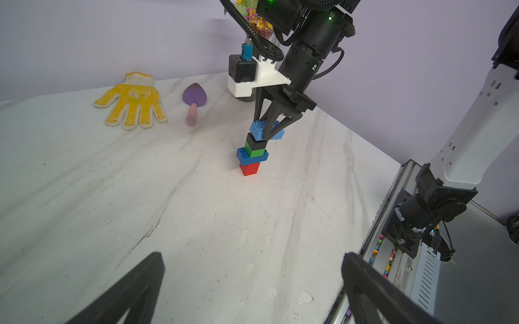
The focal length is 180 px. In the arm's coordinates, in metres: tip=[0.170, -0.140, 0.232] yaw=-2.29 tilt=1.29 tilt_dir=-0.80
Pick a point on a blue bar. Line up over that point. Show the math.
Blue bar: pixel (256, 126)
Going straight down, the gripper lands at: (216, 323)
Offset right in the image ≈ 0.025 m
Offset up in the image ≈ 0.260 m
Image right, in the arm's axes = (cos(yaw), sin(yaw)) = (cos(-2.29), sin(-2.29)) = (-0.659, -0.752)
Image up, in the arm's axes = (-sin(yaw), cos(yaw)) = (0.752, -0.659)
Move = offset right × image right + offset up × image up = 0.025 × (-0.659, -0.752) + 0.260 × (0.752, -0.659) = (0.179, -0.190) m
Goal = tip + move = (0.170, -0.140) + (0.179, -0.190) = (0.349, -0.330) m
Distance to move = √(0.179² + (-0.190)²) = 0.261 m
Already lined up (within 0.02 m)? 0.261 ≥ 0.02, so no
